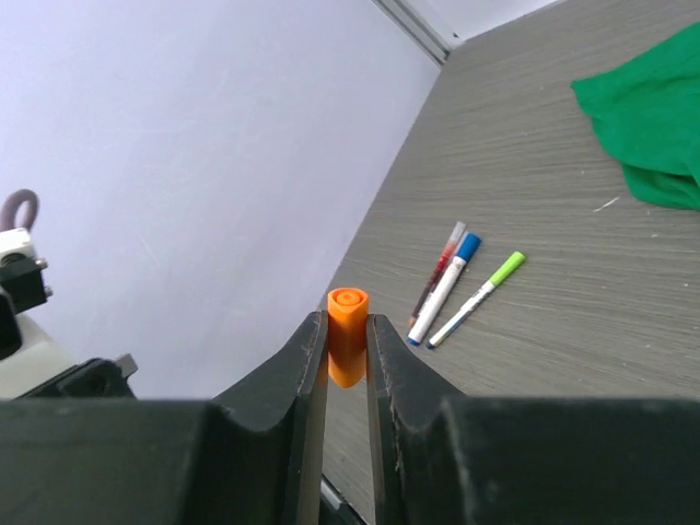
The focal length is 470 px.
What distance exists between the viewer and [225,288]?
2.492ft

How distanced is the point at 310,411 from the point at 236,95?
28.90 inches

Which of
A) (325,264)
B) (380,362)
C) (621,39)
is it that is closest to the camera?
(380,362)

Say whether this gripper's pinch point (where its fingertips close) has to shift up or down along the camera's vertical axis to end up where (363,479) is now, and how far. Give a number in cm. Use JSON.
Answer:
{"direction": "down", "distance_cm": 21.2}

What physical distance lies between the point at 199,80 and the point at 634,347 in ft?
2.162

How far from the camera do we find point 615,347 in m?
0.361

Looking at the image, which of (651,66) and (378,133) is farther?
(378,133)

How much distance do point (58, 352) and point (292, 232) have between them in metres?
0.600

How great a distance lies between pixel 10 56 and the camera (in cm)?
60.0

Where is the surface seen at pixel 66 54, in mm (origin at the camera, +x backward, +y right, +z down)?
(-627, -376, -276)

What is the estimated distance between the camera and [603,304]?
38.6cm

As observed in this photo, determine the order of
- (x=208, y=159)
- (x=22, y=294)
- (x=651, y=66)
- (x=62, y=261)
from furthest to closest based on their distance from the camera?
1. (x=208, y=159)
2. (x=62, y=261)
3. (x=651, y=66)
4. (x=22, y=294)

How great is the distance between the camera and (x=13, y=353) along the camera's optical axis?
0.652 feet

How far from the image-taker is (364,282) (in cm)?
69.6

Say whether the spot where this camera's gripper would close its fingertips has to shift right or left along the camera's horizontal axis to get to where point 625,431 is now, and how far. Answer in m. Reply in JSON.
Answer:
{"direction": "right", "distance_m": 0.020}

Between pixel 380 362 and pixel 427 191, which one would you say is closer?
pixel 380 362

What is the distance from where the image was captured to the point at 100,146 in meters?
0.656

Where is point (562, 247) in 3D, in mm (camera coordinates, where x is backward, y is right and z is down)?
(-446, 202, -14)

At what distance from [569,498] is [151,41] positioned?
78.1cm

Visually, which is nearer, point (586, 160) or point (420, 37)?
point (586, 160)

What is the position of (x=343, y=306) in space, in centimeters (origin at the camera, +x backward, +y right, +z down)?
(-13.6, -0.2, 1.3)

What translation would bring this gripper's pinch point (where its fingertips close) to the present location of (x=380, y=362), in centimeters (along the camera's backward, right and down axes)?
(4.9, 0.8, 0.1)

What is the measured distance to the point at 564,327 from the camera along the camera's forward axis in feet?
1.322

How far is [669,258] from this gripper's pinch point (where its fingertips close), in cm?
32.8

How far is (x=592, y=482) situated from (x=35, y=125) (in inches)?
29.64

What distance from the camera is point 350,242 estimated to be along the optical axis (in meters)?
0.859

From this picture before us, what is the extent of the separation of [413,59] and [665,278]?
0.664m
